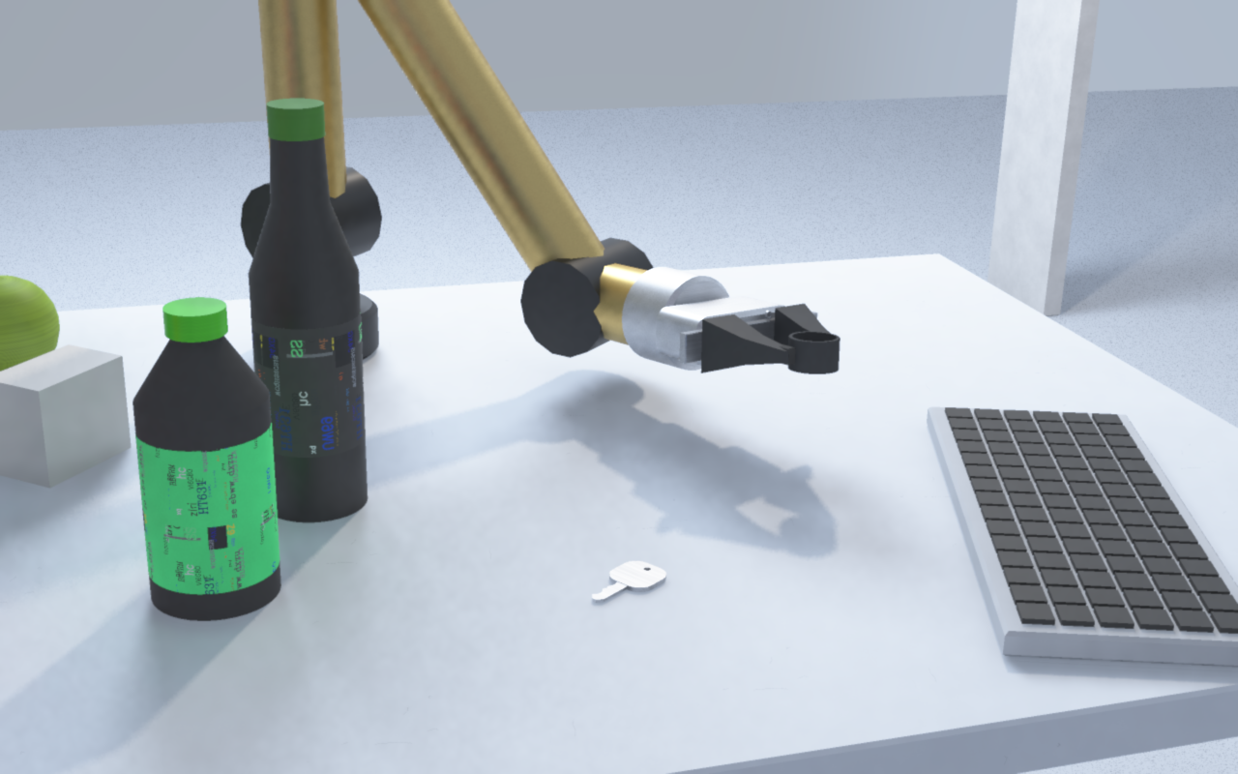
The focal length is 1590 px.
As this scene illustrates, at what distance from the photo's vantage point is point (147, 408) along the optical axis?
757 mm

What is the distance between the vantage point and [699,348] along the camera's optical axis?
3.124ft

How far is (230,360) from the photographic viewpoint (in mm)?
766

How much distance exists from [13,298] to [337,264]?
32.9cm

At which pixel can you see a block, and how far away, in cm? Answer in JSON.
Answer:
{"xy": [62, 414], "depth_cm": 92.9}

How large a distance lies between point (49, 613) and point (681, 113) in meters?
4.856

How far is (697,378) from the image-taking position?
112.5 cm

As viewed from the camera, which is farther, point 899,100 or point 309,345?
point 899,100

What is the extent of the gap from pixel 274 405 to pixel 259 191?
274 millimetres

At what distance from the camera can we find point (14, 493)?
3.023ft

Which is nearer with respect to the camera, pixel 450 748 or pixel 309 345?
pixel 450 748

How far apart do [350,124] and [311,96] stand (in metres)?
4.247

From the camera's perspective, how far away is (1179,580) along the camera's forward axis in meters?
0.813

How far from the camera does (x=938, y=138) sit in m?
5.194

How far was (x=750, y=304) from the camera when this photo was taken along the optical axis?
1.003 metres

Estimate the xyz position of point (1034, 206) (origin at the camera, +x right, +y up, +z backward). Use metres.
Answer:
(0.901, 0.391, -3.439)

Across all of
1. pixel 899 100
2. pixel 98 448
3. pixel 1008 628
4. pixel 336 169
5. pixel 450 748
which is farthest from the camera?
pixel 899 100

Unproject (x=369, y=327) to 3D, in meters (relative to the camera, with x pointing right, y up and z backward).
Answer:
(-0.179, 0.043, -1.140)

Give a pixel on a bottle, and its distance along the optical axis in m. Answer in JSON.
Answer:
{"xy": [206, 471], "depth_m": 0.760}
